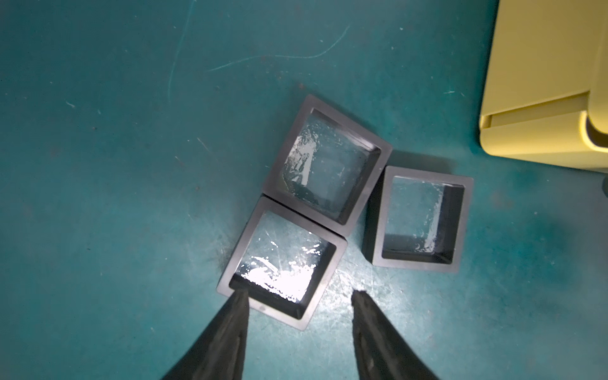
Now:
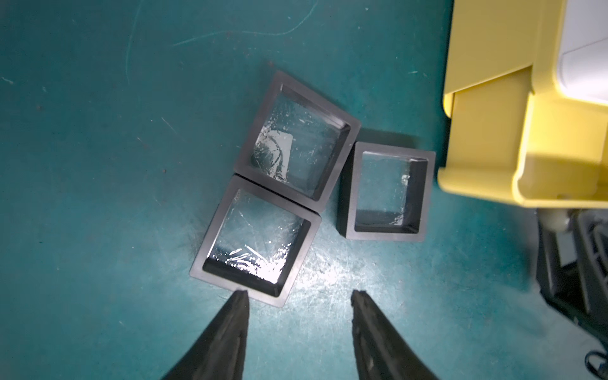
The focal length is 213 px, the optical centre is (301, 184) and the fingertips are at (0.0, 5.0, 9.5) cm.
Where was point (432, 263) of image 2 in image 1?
[466, 295]
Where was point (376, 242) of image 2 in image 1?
[405, 269]
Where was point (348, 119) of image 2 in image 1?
[378, 143]
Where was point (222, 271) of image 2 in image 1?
[247, 288]
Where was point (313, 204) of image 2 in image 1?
[340, 228]
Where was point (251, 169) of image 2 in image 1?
[279, 190]
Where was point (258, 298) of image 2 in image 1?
[280, 319]
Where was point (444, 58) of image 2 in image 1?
[483, 77]
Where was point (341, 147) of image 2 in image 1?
[370, 171]
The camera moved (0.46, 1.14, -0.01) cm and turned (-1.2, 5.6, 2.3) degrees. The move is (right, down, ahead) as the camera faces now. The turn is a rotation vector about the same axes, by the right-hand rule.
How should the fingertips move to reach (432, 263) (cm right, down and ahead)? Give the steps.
Same point in image 1: (466, 295)
Lens distortion: small
Without the rotation = (466, 295) rotated by (1.2, -5.6, -2.3) degrees = (437, 276)
Disparity in y = 276 - 263 = 13 px
Pixels from centre = 276 - 184 = 92 px
Depth = (focal length × move down - pixels from centre × move ahead) / disparity = (213 × 1.14 - 92 × (-0.01)) / 13 = (242.82 - (-0.92)) / 13 = 243.74 / 13 = 18.7 cm
Right of the camera ≈ 11.5 cm
Down from the camera ≈ 6.6 cm
Offset = (right, down, depth) - fingertips = (11.5, 6.6, 18.7) - (0.0, 5.0, 9.5) = (11.5, 1.6, 9.2) cm
If I closed now, would that point be between the fingertips? no
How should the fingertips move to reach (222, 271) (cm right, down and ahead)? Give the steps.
Same point in image 1: (247, 288)
Lens distortion: small, but non-square pixels can throw off triangulation
Depth ≈ 14.9 cm
Right of the camera ≈ -5.5 cm
Down from the camera ≈ 5.7 cm
Offset = (right, down, depth) - fingertips = (-5.5, 5.7, 14.9) - (0.0, 5.0, 9.5) = (-5.5, 0.7, 5.4) cm
If I closed now, would that point be between the fingertips? no
